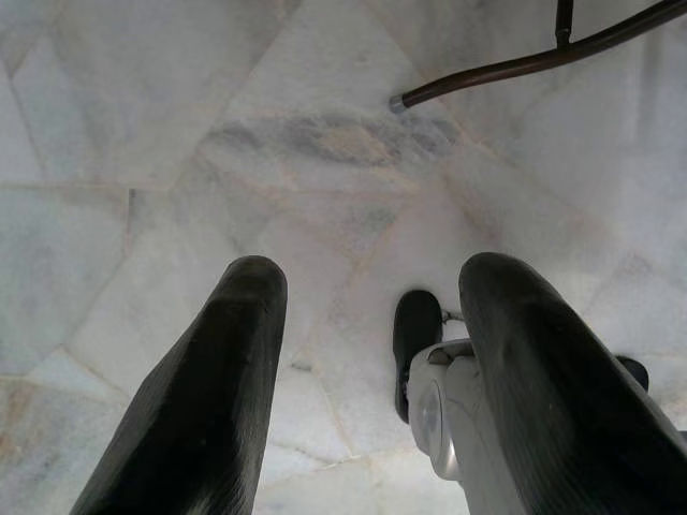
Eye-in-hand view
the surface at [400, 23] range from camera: 66 cm
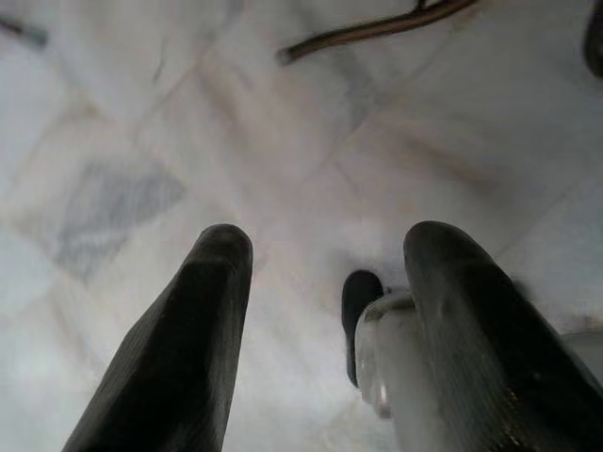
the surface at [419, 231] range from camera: 10 cm
